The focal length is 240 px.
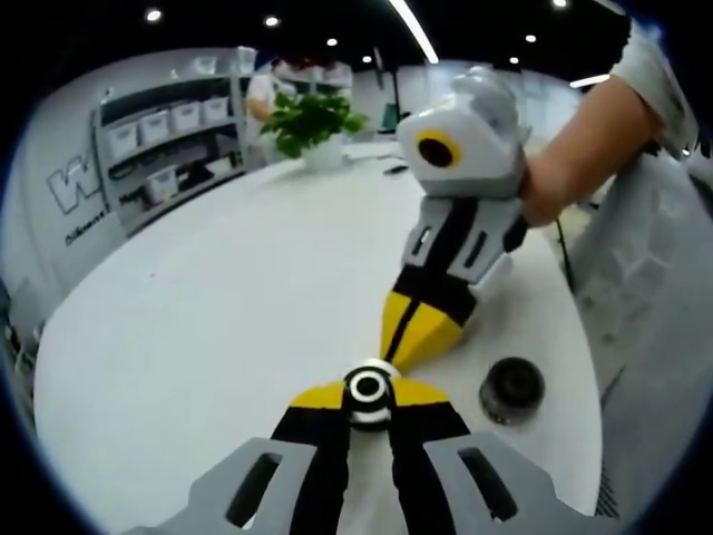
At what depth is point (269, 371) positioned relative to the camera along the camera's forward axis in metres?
0.153

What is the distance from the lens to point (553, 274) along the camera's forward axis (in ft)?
0.681

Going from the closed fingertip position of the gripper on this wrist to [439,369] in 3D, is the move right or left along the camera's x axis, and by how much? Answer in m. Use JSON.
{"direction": "right", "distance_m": 0.047}

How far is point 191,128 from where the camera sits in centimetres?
132.5

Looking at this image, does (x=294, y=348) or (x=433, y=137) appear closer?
(x=433, y=137)

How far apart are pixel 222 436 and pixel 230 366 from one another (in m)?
0.061

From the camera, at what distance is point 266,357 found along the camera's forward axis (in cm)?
16.4

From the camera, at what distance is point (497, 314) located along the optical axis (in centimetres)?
17.6

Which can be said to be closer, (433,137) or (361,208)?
(433,137)

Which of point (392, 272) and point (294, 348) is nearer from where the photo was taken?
point (294, 348)

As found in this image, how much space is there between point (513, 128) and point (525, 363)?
144mm

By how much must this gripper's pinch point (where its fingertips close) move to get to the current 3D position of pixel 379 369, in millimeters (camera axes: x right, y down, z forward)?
(6, -3, 15)

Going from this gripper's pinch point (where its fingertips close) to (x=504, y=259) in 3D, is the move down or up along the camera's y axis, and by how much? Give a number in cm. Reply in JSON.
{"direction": "up", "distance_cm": 6.7}

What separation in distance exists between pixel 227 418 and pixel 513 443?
182 mm

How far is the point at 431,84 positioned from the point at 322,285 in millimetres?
5127

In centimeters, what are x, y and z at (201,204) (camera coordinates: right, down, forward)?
(-59.1, -25.3, 68.8)

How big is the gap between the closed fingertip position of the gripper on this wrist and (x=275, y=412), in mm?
68

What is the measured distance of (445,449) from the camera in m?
0.050

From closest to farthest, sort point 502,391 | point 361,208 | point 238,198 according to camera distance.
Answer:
point 502,391
point 361,208
point 238,198

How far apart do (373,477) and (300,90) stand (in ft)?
12.716

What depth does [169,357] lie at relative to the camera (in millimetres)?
160

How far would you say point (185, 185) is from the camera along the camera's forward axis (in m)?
1.634

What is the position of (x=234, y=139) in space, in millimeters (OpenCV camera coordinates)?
(-1562, -1623, 2220)

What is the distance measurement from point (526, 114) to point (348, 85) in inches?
136.14

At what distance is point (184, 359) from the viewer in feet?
0.523

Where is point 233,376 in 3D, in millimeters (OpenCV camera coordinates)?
(-99, 78, 149)

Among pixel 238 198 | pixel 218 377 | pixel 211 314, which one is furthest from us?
pixel 238 198
